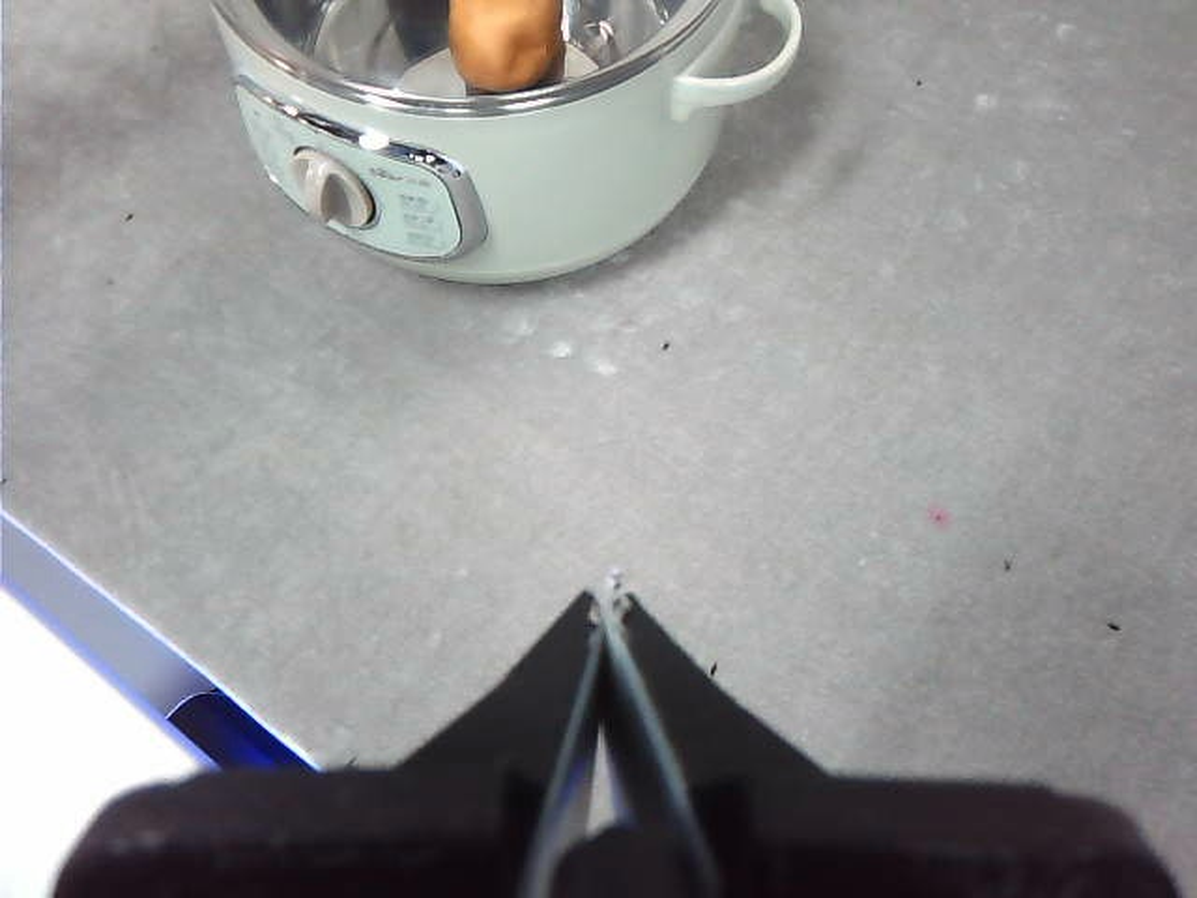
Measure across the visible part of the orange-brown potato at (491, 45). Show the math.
Physical span: about 5.5 cm
Endpoints: (451, 45), (562, 45)
Apparent span = 562 - 451 = 111 px
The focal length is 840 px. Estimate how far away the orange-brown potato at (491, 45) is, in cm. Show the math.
Depth = focal length * physical span / apparent span = 840 * 5.5 / 111 = 41.6 cm
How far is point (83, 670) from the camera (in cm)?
36.9
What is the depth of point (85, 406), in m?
0.418
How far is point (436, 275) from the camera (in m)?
0.423
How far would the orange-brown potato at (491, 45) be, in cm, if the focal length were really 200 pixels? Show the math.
Depth = focal length * physical span / apparent span = 200 * 5.5 / 111 = 9.9 cm
